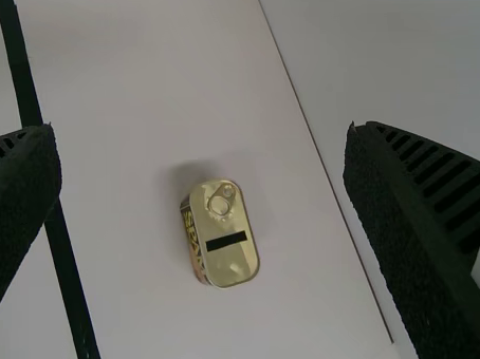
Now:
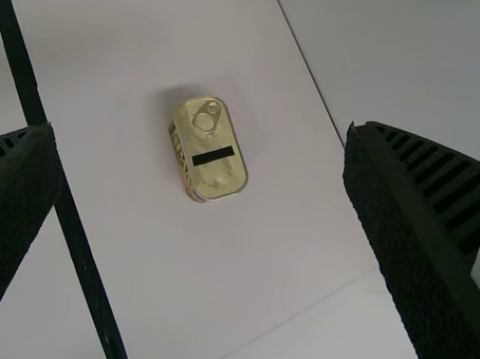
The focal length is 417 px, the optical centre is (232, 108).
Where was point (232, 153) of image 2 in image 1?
[244, 238]
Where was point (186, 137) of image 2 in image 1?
[201, 221]
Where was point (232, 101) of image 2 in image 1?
[242, 179]
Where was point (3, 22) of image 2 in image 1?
[20, 89]
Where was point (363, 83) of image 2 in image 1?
hidden
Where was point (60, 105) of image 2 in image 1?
[72, 178]
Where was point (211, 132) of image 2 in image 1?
[225, 216]
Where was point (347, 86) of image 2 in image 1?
hidden
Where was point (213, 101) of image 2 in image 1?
[228, 184]
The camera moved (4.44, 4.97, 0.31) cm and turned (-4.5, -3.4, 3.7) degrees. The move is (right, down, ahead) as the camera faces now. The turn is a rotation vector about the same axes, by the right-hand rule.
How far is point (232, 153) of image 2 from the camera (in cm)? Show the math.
In image 1: (244, 238)
Lens distortion: small
With the camera's turn undone = (244, 238) rotated by (4.5, 3.4, -3.7) degrees = (276, 202)
Parallax in y = 202 − 153 = 49 px
Pixels from centre = 202 − 108 = 94 px
Depth = (focal length × move down − pixels from centre × move ahead) / parallax = (417 × 4.97 − 94 × 0.31) / 49 = (2072.49 − 29.14) / 49 = 2043.35 / 49 = 41.7 cm
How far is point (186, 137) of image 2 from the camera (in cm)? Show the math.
In image 1: (201, 221)
Lens distortion: small
With the camera's turn undone = (201, 221) rotated by (4.5, 3.4, -3.7) degrees = (232, 187)
Parallax in y = 187 − 137 = 50 px
Pixels from centre = 187 − 108 = 79 px
Depth = (focal length × move down − pixels from centre × move ahead) / parallax = (417 × 4.97 − 79 × 0.31) / 50 = (2072.49 − 24.49) / 50 = 2048 / 50 = 41.0 cm
